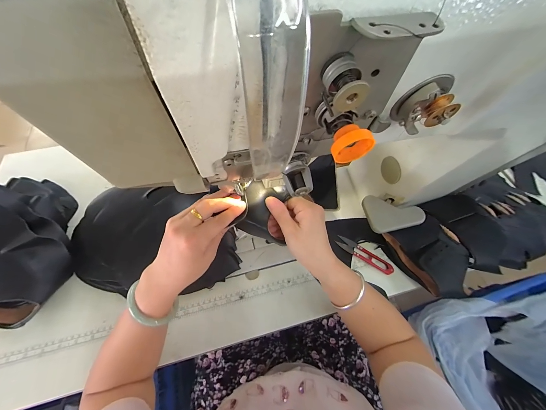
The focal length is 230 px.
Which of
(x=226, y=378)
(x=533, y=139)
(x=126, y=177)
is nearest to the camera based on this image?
(x=126, y=177)

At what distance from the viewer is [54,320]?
0.40 m

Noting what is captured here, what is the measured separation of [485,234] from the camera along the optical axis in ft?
1.25

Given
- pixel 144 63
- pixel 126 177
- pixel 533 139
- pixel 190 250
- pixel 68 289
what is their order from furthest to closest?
pixel 68 289, pixel 533 139, pixel 190 250, pixel 126 177, pixel 144 63

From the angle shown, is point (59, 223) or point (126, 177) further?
point (59, 223)

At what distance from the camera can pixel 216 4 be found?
0.08 metres

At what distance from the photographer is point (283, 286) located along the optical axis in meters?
0.43

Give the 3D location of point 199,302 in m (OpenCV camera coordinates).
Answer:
(-0.134, 0.176, 0.418)

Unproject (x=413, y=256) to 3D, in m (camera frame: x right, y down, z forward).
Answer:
(0.260, 0.095, 0.426)

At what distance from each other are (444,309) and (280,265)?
400 millimetres

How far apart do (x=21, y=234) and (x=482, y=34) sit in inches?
22.52

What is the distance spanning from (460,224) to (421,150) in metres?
0.20

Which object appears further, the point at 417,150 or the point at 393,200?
the point at 393,200

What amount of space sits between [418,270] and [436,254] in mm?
43

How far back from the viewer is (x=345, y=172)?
1.749ft

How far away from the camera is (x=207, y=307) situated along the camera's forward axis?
1.354ft

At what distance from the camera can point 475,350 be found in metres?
0.50

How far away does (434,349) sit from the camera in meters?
0.48

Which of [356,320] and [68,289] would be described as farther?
[68,289]

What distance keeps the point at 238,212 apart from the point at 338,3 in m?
0.23

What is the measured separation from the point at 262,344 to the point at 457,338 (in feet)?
1.45

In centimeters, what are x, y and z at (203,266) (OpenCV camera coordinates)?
(-8.6, 7.5, 28.3)

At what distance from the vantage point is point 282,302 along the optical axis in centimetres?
41.7
